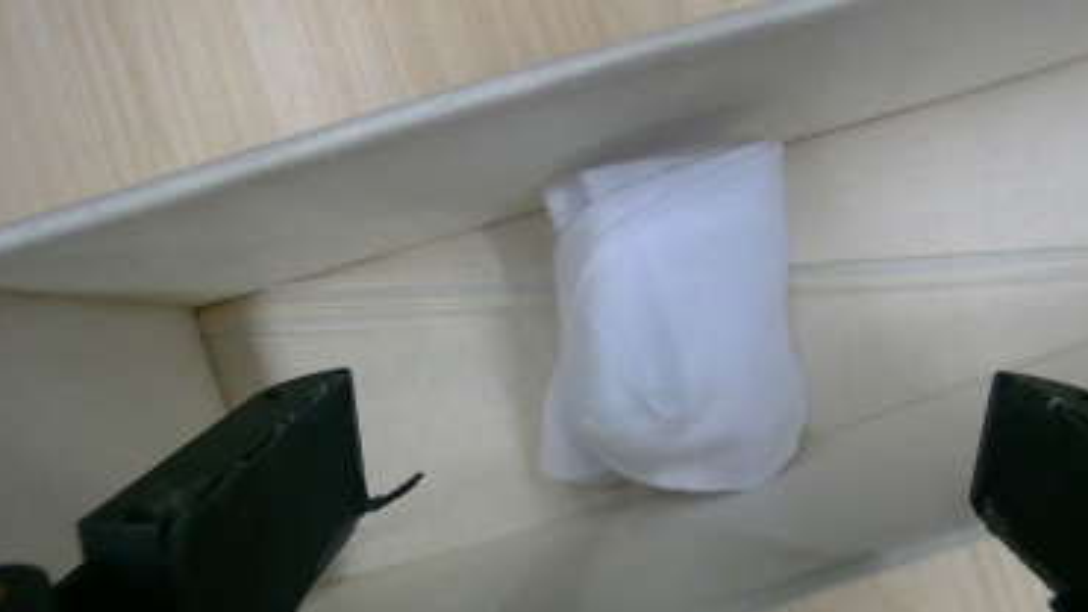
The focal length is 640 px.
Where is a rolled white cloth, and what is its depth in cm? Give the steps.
Position in the image: (671, 322)
Endpoints: (673, 154), (673, 489)
Apparent span = 489 − 154 = 335 px
Physical span ≈ 9.0 cm
Distance from the camera = focal length × physical span / apparent span = 640 × 9.0 / 335 = 17.2 cm
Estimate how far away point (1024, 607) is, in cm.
22.8
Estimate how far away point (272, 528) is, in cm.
6.9
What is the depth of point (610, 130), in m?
0.15
